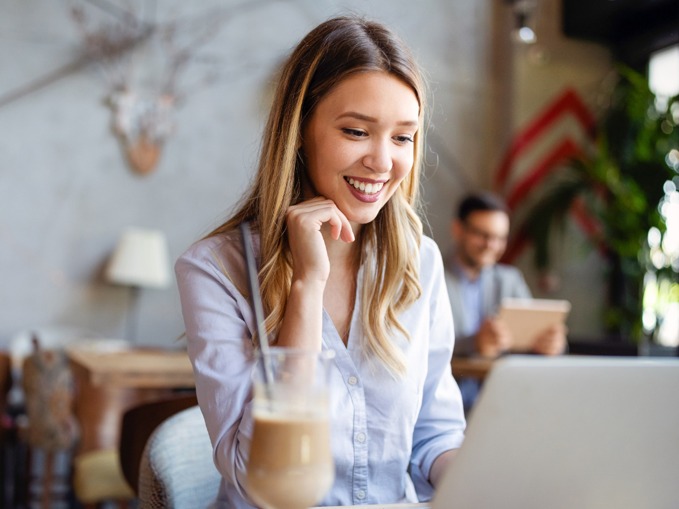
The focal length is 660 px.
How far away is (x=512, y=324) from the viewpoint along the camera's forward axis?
9.90 feet

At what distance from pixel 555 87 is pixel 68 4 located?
146 inches

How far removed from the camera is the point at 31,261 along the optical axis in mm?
4258

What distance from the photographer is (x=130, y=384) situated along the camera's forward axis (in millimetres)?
2657

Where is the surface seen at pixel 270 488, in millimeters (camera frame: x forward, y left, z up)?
(702, 73, -249)

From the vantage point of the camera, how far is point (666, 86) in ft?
16.8

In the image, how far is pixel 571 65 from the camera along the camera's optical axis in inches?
214

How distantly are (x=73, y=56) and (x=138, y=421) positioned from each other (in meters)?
3.55

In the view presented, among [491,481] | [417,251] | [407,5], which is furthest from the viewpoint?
[407,5]

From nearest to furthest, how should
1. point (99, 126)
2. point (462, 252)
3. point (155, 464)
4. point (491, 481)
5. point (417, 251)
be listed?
point (491, 481) → point (155, 464) → point (417, 251) → point (462, 252) → point (99, 126)

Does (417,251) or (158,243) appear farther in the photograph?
(158,243)

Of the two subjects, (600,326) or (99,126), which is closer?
(99,126)

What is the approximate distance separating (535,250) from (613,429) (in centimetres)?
451

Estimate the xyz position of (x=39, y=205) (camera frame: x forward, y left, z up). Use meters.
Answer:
(4.29, 1.98, 0.32)

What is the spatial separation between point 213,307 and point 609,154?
4382 millimetres

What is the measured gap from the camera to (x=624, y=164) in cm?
471

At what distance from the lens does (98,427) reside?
2827 millimetres

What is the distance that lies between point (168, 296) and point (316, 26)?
11.8 ft

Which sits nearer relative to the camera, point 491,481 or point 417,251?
point 491,481

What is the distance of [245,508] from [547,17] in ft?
16.8

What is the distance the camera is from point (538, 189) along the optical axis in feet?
17.5

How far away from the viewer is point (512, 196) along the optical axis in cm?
537

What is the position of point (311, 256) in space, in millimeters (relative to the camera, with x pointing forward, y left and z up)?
(1044, 44, -3)
